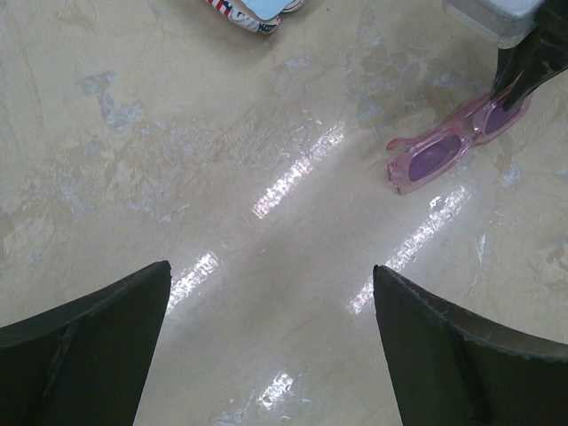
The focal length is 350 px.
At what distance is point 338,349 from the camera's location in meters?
0.280

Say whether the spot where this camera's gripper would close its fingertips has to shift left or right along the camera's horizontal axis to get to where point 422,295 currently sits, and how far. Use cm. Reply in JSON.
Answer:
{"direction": "right", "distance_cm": 4.9}

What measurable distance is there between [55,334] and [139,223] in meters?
0.223

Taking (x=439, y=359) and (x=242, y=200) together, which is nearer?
(x=439, y=359)

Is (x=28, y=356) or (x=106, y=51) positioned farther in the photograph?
(x=106, y=51)

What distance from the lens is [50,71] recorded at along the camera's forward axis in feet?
0.970

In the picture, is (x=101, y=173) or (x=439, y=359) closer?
(x=439, y=359)

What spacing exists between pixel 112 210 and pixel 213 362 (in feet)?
0.490

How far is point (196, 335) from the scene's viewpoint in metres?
0.278

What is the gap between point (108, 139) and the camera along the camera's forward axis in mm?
291

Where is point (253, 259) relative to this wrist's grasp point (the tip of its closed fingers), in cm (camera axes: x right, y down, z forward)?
(-2.2, 1.2, 13.7)

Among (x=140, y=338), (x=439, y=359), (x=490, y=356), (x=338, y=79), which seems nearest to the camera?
(x=490, y=356)

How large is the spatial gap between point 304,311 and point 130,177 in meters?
0.183

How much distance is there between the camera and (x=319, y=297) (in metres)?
0.284

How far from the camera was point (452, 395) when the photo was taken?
0.078 m

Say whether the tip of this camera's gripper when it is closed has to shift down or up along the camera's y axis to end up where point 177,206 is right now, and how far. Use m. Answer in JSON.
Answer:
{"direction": "up", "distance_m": 0.032}

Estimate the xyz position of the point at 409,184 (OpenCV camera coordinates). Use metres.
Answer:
(0.103, -0.027, 0.296)

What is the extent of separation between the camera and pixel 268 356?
278 millimetres

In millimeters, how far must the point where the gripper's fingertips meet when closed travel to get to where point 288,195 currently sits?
150

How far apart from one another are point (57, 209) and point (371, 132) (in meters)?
0.272

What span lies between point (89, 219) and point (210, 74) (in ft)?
0.527

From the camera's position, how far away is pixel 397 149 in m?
0.299

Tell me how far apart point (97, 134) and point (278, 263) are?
188mm

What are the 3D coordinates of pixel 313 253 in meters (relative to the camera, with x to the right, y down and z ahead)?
(0.020, 0.031, 0.287)

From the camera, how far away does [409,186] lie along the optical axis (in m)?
0.296

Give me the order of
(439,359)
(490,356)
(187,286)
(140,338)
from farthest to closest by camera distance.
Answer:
(187,286), (140,338), (439,359), (490,356)

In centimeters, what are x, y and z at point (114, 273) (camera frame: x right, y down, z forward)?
(-14.3, 4.7, 28.0)
